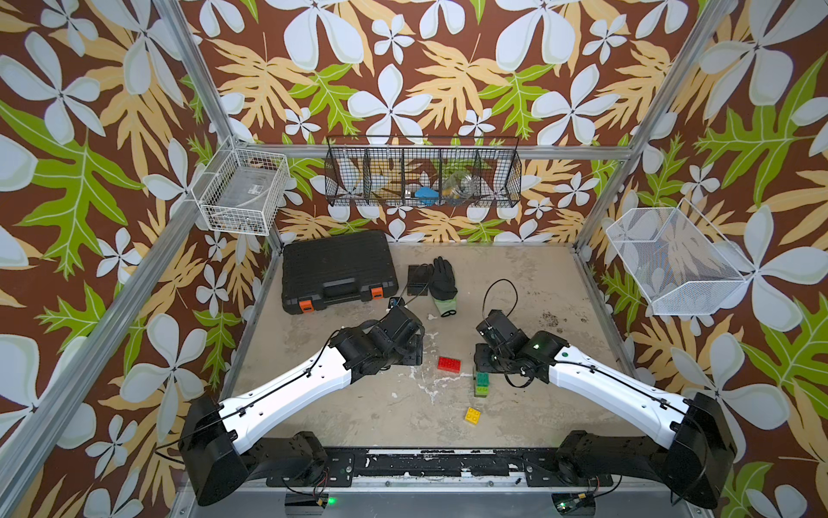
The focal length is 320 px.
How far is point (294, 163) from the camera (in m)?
0.999
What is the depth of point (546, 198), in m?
1.105
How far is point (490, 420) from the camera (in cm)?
83.0
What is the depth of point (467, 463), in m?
0.768
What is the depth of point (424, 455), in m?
0.782
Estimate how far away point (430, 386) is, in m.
0.884
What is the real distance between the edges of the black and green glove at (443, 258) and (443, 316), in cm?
23.5
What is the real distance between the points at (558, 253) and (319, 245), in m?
0.923
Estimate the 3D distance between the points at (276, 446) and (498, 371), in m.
0.475
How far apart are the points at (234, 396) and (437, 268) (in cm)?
79.7
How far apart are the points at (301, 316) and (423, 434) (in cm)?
52.4
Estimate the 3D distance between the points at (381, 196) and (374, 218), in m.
0.100
